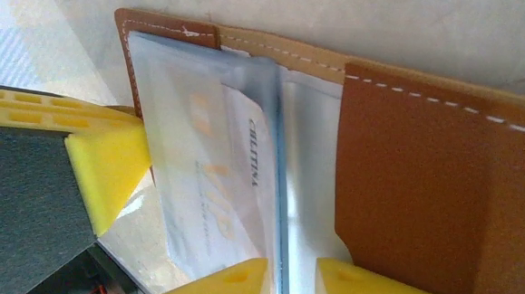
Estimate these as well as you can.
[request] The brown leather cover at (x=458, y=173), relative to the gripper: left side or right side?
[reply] right
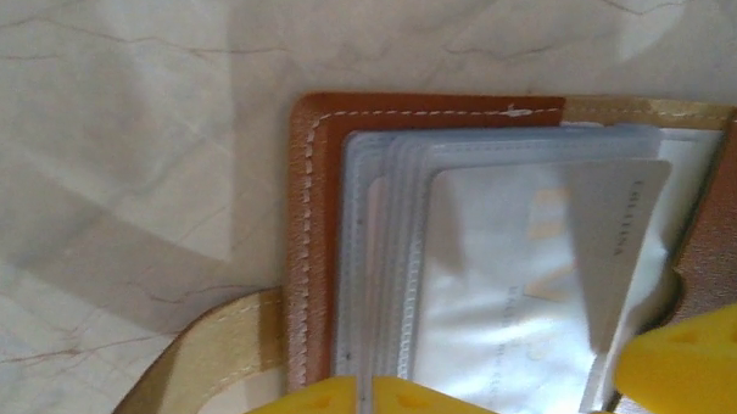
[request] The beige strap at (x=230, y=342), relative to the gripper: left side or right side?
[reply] left
